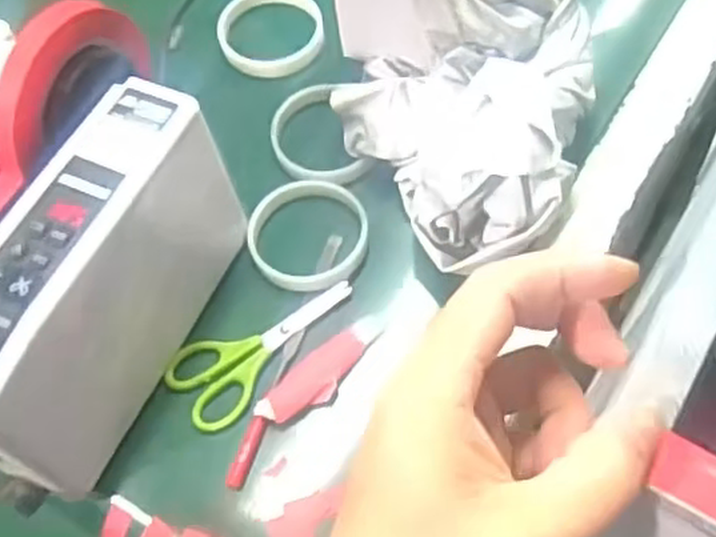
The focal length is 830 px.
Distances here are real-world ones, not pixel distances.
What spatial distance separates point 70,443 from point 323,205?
22.7 centimetres

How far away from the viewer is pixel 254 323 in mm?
591

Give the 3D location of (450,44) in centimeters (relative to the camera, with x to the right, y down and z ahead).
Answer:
(6.5, -15.7, 57.3)

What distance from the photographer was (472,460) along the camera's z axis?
201 mm

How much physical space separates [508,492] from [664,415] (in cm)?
5.4

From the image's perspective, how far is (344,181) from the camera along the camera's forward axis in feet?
2.036

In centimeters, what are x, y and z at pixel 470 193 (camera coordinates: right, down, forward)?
(7.1, -4.8, 52.3)

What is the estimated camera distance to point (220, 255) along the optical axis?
58.4cm

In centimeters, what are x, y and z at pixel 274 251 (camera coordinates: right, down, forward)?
(-5.8, -1.3, 60.2)

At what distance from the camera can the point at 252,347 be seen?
22.39 inches

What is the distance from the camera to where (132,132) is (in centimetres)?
48.3

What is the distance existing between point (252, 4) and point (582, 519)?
0.583 meters

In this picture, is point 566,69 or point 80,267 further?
point 566,69

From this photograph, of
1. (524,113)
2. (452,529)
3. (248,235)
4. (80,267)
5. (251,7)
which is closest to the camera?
(452,529)

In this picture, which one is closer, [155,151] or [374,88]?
[155,151]

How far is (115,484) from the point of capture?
54.5cm

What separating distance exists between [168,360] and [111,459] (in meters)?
0.068

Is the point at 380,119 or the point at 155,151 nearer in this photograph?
the point at 155,151

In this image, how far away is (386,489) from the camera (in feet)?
0.664

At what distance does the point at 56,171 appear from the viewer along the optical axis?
1.566 feet

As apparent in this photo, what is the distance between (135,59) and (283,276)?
0.173 meters

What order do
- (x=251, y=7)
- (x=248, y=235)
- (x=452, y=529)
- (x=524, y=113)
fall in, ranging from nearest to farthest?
1. (x=452, y=529)
2. (x=524, y=113)
3. (x=248, y=235)
4. (x=251, y=7)

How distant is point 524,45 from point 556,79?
0.143 feet
